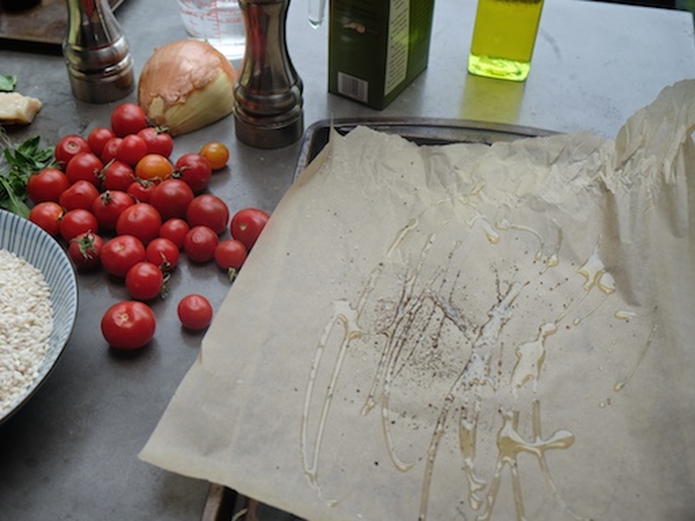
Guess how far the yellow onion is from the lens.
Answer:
Roughly 1103 millimetres
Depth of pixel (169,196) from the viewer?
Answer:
Roughly 1017 millimetres
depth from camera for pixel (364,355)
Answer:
Roughly 907 millimetres
